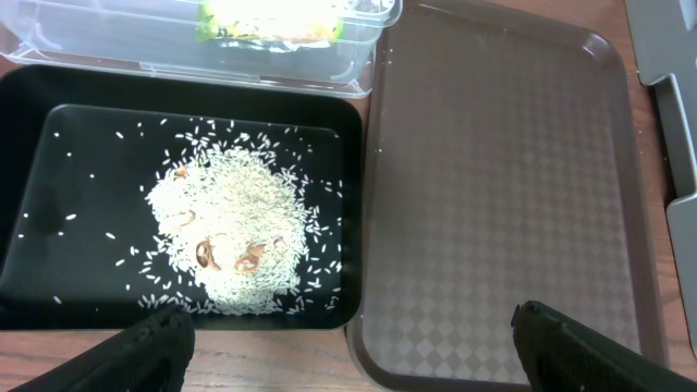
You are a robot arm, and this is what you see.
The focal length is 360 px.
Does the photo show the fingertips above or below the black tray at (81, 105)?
In the photo, the fingertips are below the black tray at (81, 105).
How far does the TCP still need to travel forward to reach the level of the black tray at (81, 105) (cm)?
22.8 centimetres more.
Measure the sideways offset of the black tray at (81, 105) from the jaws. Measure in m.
Looks like 0.228 metres left.
